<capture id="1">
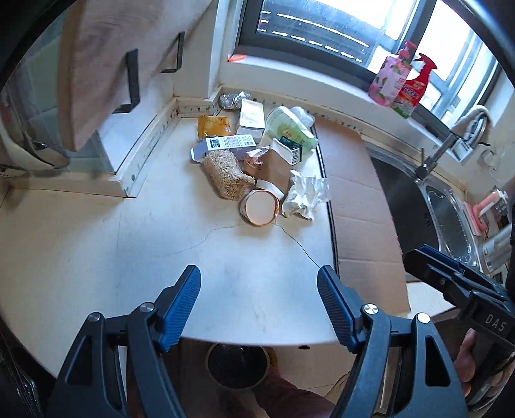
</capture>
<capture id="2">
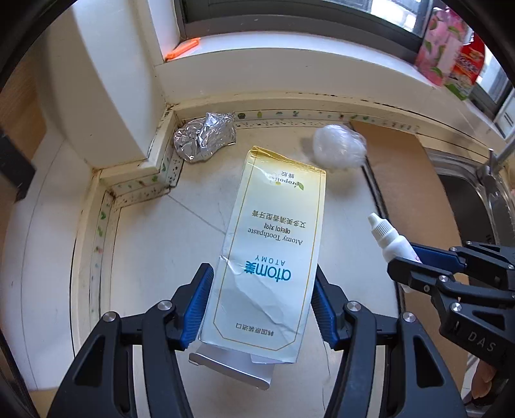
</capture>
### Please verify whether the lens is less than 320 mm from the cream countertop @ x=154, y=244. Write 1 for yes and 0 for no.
1

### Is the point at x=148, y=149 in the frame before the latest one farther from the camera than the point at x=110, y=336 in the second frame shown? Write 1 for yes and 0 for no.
1

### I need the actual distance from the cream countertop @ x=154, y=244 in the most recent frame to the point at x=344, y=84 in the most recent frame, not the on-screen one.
292 mm.

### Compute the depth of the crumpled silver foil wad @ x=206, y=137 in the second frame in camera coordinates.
183 mm.

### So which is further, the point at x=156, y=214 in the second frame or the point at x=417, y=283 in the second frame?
The point at x=156, y=214 in the second frame.

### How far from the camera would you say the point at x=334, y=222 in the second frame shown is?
184 mm.

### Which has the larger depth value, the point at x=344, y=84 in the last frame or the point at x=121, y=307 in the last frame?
The point at x=344, y=84 in the last frame.

